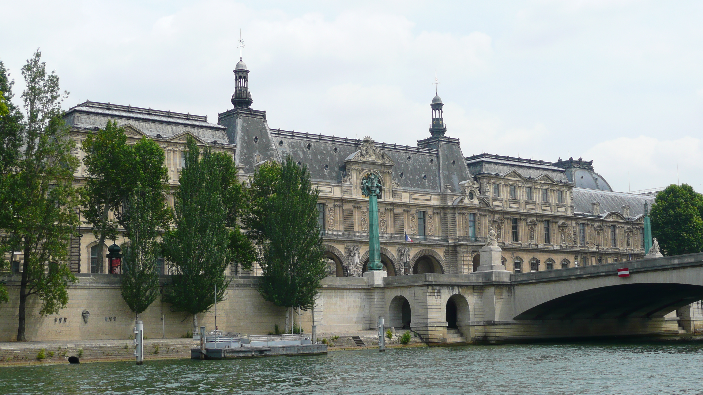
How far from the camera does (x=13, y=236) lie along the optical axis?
2384 inches

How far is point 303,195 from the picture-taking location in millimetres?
73500

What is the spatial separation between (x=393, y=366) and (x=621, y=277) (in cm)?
2180

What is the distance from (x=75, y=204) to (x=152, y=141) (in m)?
10.9

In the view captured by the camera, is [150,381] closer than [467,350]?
Yes

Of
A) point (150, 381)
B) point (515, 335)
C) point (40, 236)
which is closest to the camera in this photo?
point (150, 381)

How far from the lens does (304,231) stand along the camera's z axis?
72125 millimetres

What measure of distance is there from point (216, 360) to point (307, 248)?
51.2 feet

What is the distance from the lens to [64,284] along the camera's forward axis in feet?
200

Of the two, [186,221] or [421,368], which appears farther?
[186,221]

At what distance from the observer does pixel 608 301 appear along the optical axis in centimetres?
7694

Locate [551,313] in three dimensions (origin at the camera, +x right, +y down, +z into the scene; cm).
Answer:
(1638, 950, 7762)

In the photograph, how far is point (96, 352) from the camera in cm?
5919

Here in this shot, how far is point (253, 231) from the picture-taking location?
76.9 m

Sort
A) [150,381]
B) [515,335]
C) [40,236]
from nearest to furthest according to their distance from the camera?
[150,381] < [40,236] < [515,335]

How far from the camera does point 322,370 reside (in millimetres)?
52062

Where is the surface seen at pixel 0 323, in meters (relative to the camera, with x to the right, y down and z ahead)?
(-22.65, 8.12, 61.03)

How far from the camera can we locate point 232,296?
7181 centimetres

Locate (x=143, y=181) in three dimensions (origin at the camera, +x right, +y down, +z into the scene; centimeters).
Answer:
(-1518, -115, 6906)

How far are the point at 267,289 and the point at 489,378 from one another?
91.5 feet

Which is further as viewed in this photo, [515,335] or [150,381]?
[515,335]

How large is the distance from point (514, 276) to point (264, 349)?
2402cm

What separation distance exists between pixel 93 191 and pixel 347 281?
71.7 ft
